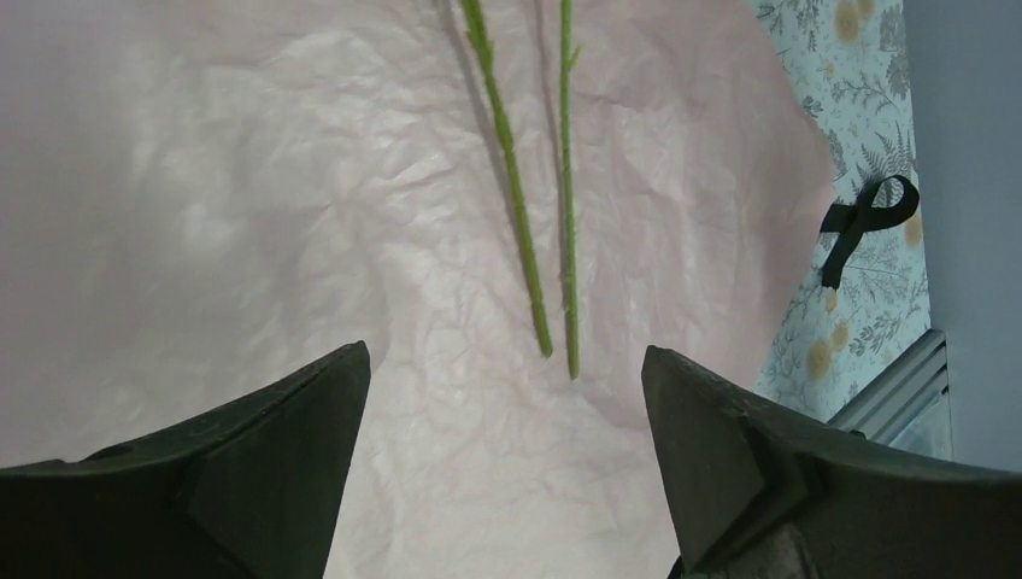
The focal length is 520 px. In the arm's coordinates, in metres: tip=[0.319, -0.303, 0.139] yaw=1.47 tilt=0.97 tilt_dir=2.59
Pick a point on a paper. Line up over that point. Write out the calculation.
Paper: pixel (253, 210)
Where the gripper would land: (376, 327)
Gap right in the image ≈ -0.054 m
Gap up in the image ≈ 0.053 m
Image right, in the arm's axes = (cos(yaw), sin(yaw)) = (cos(1.47), sin(1.47)) = (0.101, 0.995)
Image up, in the arm's axes = (-sin(yaw), cos(yaw)) = (-0.995, 0.101)
Move = gap right × image right + gap up × image up = -0.054 × (0.101, 0.995) + 0.053 × (-0.995, 0.101) = (-0.058, -0.048) m
Goal = tip + move = (0.319, -0.303) + (-0.058, -0.048) = (0.261, -0.351) m
Length of the move = √((-0.058)² + (-0.048)²) = 0.075 m
Already lined up (within 0.02 m)? 0.075 ≥ 0.02, so no
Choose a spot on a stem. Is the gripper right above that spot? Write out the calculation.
Stem: pixel (480, 41)
Where the gripper would land: (376, 327)
Gap right in the image ≈ 0.045 m
Gap up in the image ≈ 0.139 m
Image right, in the arm's axes = (cos(yaw), sin(yaw)) = (cos(1.47), sin(1.47)) = (0.101, 0.995)
Image up, in the arm's axes = (-sin(yaw), cos(yaw)) = (-0.995, 0.101)
Move = gap right × image right + gap up × image up = 0.045 × (0.101, 0.995) + 0.139 × (-0.995, 0.101) = (-0.134, 0.059) m
Goal = tip + move = (0.319, -0.303) + (-0.134, 0.059) = (0.185, -0.244) m
Length of the move = √((-0.134)² + 0.059²) = 0.146 m
Lined up (within 0.02 m)? 0.146 ≥ 0.02, so no
